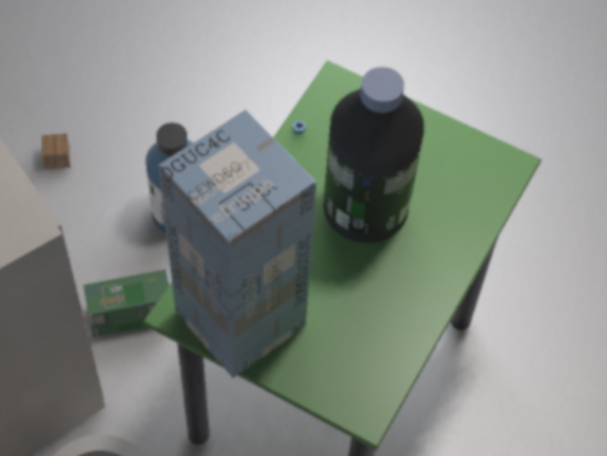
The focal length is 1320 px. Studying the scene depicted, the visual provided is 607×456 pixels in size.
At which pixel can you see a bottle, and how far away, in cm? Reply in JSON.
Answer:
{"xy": [372, 158], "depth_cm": 94.5}

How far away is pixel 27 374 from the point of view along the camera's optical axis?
110.5 cm

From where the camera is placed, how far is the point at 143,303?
49.42 inches

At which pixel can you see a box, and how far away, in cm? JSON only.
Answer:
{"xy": [239, 240], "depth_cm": 81.4}

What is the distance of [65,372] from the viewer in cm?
114.3

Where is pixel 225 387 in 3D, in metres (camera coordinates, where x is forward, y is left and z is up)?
(1.265, 0.075, -0.154)

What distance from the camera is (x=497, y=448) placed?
1243 mm

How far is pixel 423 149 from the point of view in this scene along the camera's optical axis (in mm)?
1090

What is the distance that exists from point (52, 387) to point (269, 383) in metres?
0.26

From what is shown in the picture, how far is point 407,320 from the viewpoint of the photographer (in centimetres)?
101.0

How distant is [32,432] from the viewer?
1.19 meters

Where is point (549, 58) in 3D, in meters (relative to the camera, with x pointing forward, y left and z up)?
(1.481, -0.273, 0.189)

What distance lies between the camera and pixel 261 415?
125.2 cm

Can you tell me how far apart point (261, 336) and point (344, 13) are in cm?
64.1
